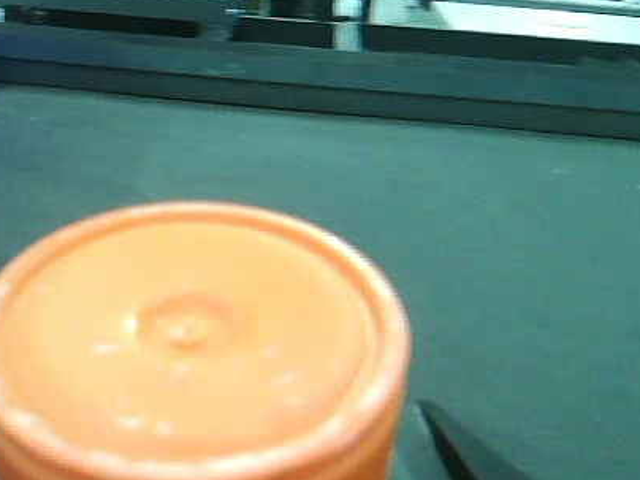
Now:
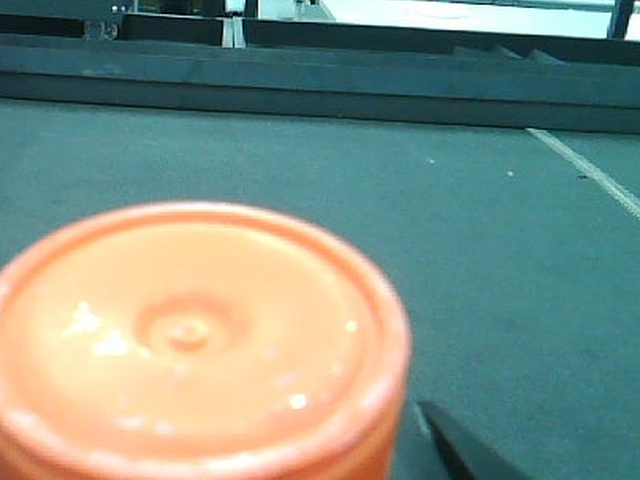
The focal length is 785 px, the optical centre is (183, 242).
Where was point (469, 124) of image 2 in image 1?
[599, 135]
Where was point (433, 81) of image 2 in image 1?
[562, 90]
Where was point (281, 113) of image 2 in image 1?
[400, 118]
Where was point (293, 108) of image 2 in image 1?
[414, 113]
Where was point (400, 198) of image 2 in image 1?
[527, 207]
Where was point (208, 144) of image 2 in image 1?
[327, 146]
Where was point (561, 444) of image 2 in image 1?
out of view
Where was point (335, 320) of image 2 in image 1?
moved
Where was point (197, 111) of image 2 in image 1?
[315, 113]
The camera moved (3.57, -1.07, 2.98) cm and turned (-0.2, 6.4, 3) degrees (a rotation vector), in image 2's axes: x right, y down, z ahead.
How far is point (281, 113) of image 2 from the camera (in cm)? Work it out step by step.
Match in image 1: (400, 118)
Lens distortion: small
Corrected for the turn = (400, 118) rotated by (0.2, -6.4, -3) degrees = (302, 109)
Parallax in x = 302 − 281 = 21 px
Pixels from centre = 302 − 183 = 119 px
Depth = (focal length × move right − pixels from centre × move ahead) ÷ parallax = (785 × 3.57 − 119 × 2.98) ÷ 21 = (2802.45 − 354.62) ÷ 21 = 2447.83 ÷ 21 = 116.6 cm
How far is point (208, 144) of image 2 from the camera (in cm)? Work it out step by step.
Match in image 1: (327, 146)
Lens distortion: small
Corrected for the turn = (327, 146) rotated by (0.2, -6.4, -3) degrees = (233, 140)
Parallax in x = 233 − 208 = 25 px
Pixels from centre = 233 − 183 = 50 px
Depth = (focal length × move right − pixels from centre × move ahead) ÷ parallax = (785 × 3.57 − 50 × 2.98) ÷ 25 = (2802.45 − 149) ÷ 25 = 2653.45 ÷ 25 = 106.1 cm
